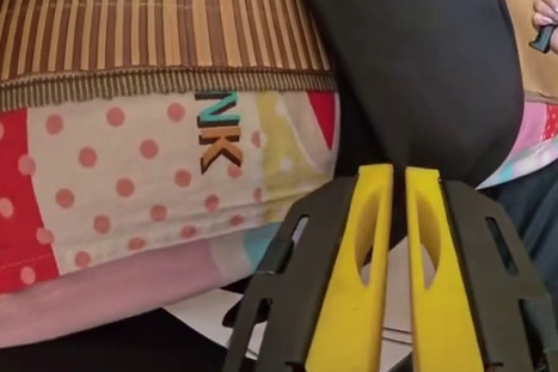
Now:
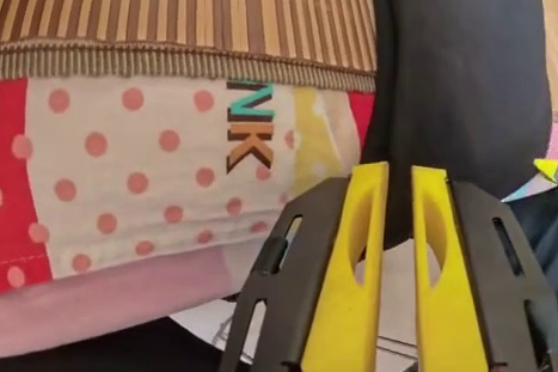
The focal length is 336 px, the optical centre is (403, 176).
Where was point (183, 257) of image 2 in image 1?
[171, 251]
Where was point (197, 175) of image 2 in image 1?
[176, 177]
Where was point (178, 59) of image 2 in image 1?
[151, 78]
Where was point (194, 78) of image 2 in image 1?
[166, 93]
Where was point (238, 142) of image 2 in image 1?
[209, 146]
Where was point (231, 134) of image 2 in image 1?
[202, 139]
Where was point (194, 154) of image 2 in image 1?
[171, 159]
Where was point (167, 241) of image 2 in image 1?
[155, 236]
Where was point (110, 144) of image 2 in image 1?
[99, 156]
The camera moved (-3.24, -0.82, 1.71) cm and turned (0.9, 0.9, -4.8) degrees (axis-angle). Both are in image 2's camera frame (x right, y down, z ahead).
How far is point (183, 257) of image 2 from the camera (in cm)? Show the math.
Same point in image 1: (171, 251)
Lens distortion: too large to triangulate
Depth by eye ≈ 18.0 cm
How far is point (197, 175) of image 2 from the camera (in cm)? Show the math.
Same point in image 1: (176, 177)
Lens distortion: too large to triangulate
Depth by eye ≈ 16.0 cm
